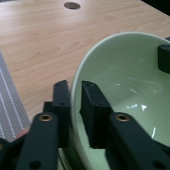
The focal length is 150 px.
**Relative to the camera, is the pale green bowl at (138, 99) farther off than point (90, 18)?**
No.

**Between point (54, 120) and point (138, 90), how much farther out is the latter?**
Along the depth axis, point (138, 90) lies beyond point (54, 120) by 0.103 m.

**Now find how far the pale green bowl at (138, 99) is from point (143, 82).**
The estimated distance from the pale green bowl at (138, 99) to point (143, 82) is 0.021 m.

**Can you tell me which is farther away, point (137, 52) or point (35, 114)?**
Ranking point (137, 52) and point (35, 114) by depth, the farther comes out as point (35, 114).

**depth of point (107, 108)**
The distance between the lens and point (107, 108) is 0.075 m.

**What distance is point (143, 82) from the camera at?**
The distance between the camera and point (143, 82) comes out to 0.161 m.

